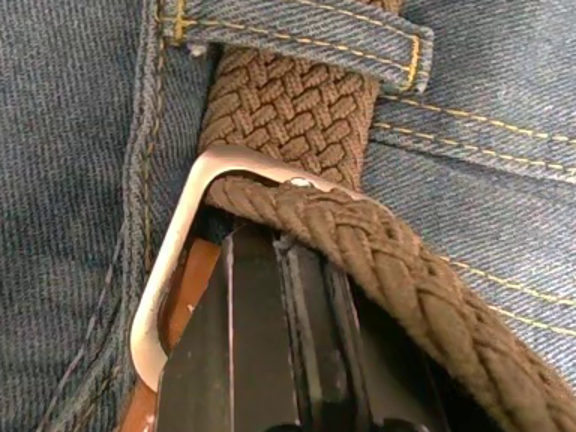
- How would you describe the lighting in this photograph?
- The scene is lit well enough for the surface textures to be seen, although the lower area is dark.
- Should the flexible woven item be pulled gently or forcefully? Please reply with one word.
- Gently
- Is the buckle @ (x=179, y=258) farther from the camera than the spot at (x=564, y=56)? (yes/no)
- No.
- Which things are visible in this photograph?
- The photograph shows blue denim with a loop, a brown braided belt, a metal buckle and dark gripper parts.
- I'm trying to figure out if the spot at (x=231, y=216) or the spot at (x=570, y=134) is closer to the camera. Which? Reply in plain English.
- Measured from the camera, the closer of the spot at (x=231, y=216) and the spot at (x=570, y=134) is the spot at (x=231, y=216).
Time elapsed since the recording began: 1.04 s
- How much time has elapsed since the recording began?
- The elapsed time since the recording began is 1.04 s.
